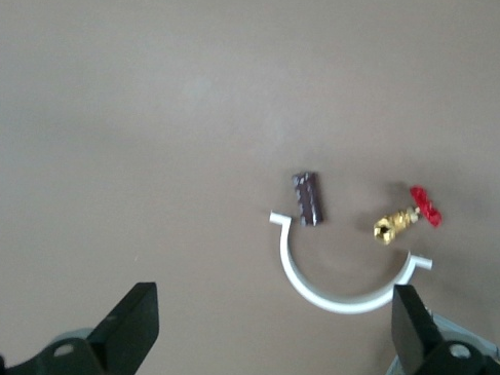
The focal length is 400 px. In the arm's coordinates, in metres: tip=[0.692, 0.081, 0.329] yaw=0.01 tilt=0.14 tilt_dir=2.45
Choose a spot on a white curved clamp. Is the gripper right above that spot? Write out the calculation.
White curved clamp: pixel (369, 302)
Where the gripper would land: (320, 207)
Offset right in the picture ≈ 0.057 m
Offset up in the picture ≈ -0.115 m
Picture right, in the arm's axes = (cos(yaw), sin(yaw)) = (cos(0.01), sin(0.01)) = (1.000, 0.010)
Picture up, in the arm's axes = (-sin(yaw), cos(yaw)) = (-0.010, 1.000)
Move = offset right · picture right + offset up · picture up = 0.057 · (1.000, 0.010) + (-0.115) · (-0.010, 1.000) = (0.058, -0.114) m
New position = tip + move = (0.692, 0.081) + (0.058, -0.114) = (0.750, -0.033) m
Length of the move = √(0.058² + (-0.114)²) = 0.128 m
Lined up (within 0.02 m)? 0.128 ≥ 0.02, so no
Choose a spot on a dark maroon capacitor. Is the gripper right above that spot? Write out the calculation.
Dark maroon capacitor: pixel (307, 186)
Where the gripper would land: (320, 207)
Offset right in the picture ≈ -0.014 m
Offset up in the picture ≈ 0.025 m
Picture right, in the arm's axes = (cos(yaw), sin(yaw)) = (cos(0.01), sin(0.01)) = (1.000, 0.010)
Picture up, in the arm's axes = (-sin(yaw), cos(yaw)) = (-0.010, 1.000)
Move = offset right · picture right + offset up · picture up = -0.014 · (1.000, 0.010) + 0.025 · (-0.010, 1.000) = (-0.014, 0.025) m
New position = tip + move = (0.692, 0.081) + (-0.014, 0.025) = (0.678, 0.106) m
Length of the move = √((-0.014)² + 0.025²) = 0.029 m
Lined up (within 0.02 m)? 0.029 ≥ 0.02, so no
